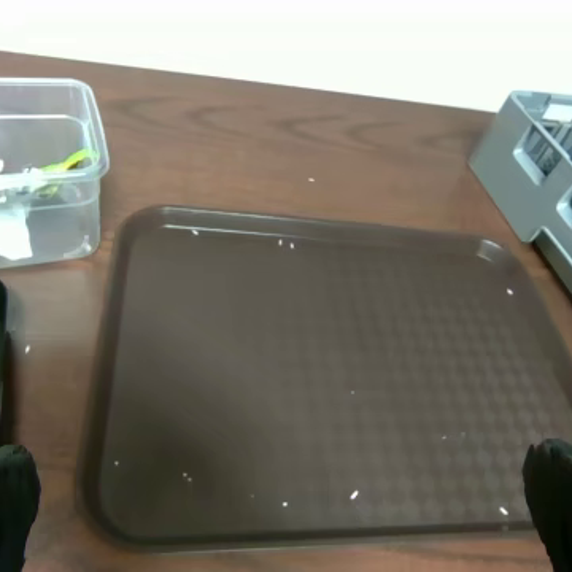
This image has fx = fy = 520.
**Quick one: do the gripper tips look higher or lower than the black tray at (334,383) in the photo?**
lower

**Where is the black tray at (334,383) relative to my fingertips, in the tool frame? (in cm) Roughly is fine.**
right by 4; down by 18; forward by 27

